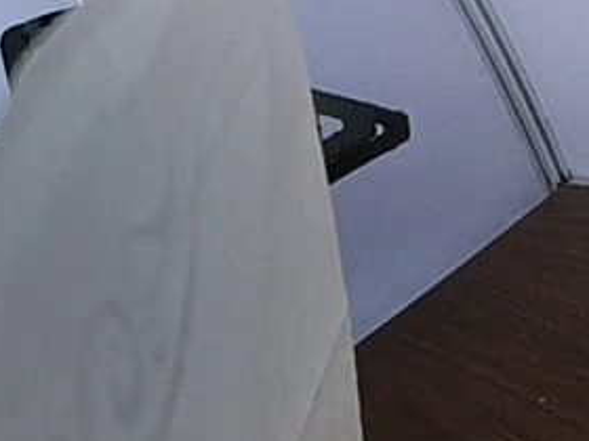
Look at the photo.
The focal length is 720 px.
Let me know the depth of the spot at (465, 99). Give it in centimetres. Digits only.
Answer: 86.6
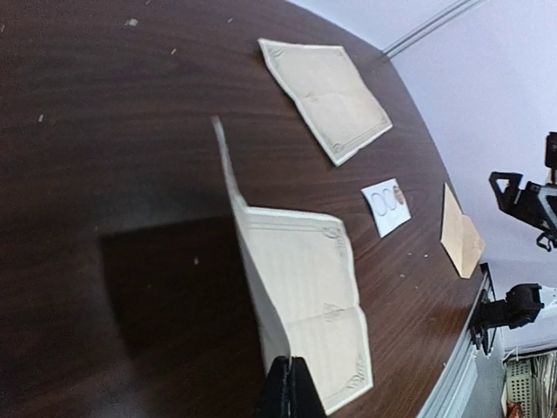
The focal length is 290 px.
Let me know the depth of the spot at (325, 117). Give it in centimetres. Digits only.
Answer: 36.5
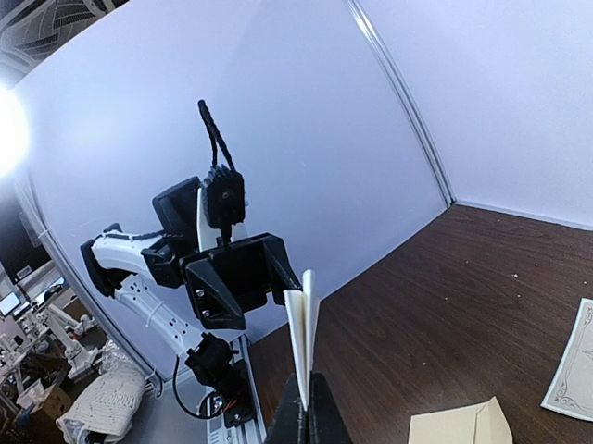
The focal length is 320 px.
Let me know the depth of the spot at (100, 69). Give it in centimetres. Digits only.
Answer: 60.5
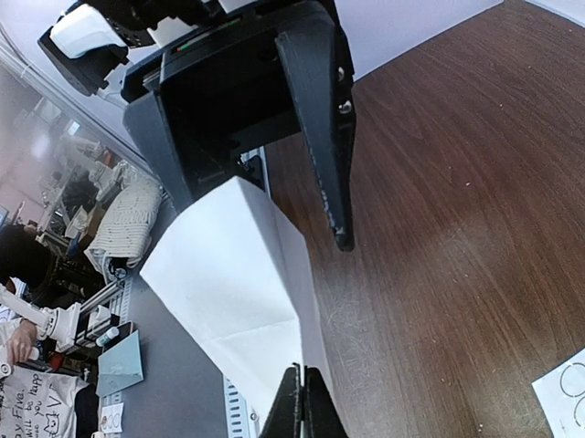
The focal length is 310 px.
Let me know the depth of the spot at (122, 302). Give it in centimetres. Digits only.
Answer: 70.0
